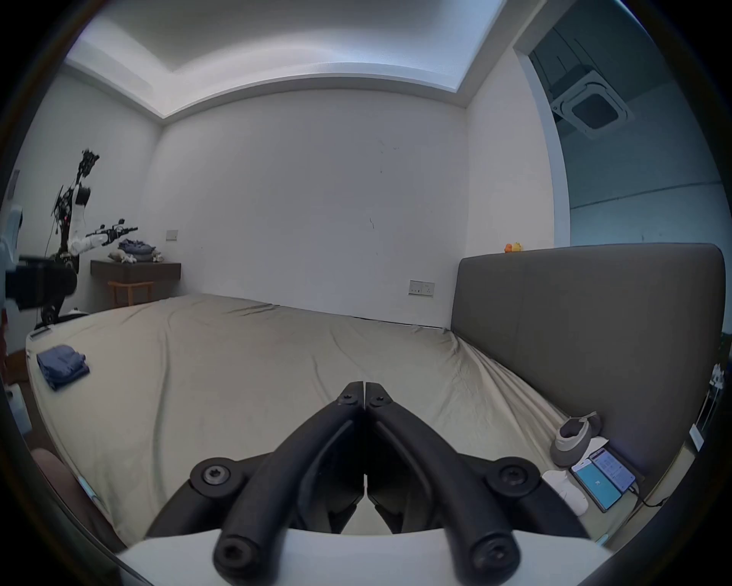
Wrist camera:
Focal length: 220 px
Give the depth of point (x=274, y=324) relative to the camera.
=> 1.03 m
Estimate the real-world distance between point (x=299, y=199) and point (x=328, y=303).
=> 0.76 m
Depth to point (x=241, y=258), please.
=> 1.41 m
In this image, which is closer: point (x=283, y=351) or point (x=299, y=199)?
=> Point (x=283, y=351)
